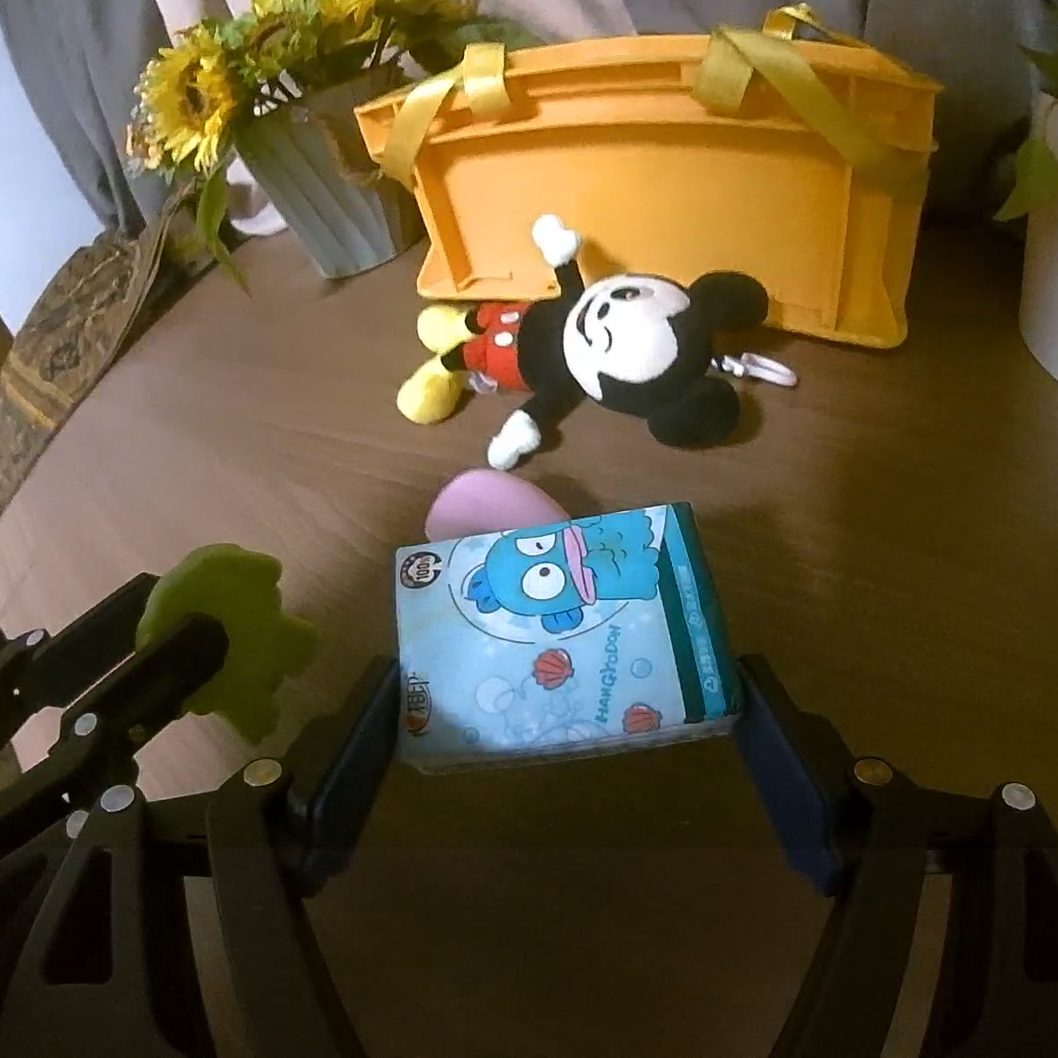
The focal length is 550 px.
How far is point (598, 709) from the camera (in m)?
0.099
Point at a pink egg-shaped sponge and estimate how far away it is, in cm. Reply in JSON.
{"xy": [476, 501], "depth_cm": 17.7}
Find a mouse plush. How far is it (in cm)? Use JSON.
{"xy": [624, 341], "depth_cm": 20.1}
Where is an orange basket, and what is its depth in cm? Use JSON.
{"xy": [609, 137], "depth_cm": 20.3}
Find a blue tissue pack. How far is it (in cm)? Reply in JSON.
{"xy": [574, 638], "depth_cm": 10.7}
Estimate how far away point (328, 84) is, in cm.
25.8
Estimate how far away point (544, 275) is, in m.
0.289
